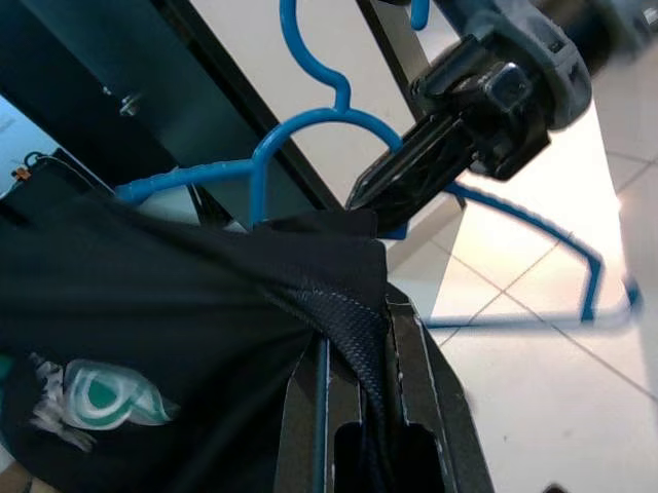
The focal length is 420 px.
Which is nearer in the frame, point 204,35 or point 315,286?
point 315,286

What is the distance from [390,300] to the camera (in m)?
0.087

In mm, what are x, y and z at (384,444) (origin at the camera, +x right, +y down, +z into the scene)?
(9, 32, 68)

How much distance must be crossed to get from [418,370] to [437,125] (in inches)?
5.29

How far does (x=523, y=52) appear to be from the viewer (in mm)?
162

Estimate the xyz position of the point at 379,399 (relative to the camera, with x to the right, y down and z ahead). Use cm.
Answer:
(0.8, 2.6, 7.1)

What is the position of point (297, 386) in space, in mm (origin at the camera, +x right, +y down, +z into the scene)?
(-6, 25, 73)

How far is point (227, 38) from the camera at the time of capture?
3.140 ft

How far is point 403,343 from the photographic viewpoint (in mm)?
76

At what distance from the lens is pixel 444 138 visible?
0.590 feet

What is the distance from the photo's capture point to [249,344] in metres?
0.123

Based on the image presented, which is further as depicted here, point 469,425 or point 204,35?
point 204,35

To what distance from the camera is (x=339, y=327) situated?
0.077 m

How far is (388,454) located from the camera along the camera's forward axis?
0.219ft

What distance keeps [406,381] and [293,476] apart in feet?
0.075

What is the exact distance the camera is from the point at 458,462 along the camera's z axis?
0.062 m

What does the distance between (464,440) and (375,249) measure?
4.3 centimetres

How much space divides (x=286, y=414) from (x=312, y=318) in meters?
0.018

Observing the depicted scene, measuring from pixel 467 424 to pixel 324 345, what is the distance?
0.028m

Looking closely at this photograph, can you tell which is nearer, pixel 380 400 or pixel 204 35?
pixel 380 400

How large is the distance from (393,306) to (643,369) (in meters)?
1.065
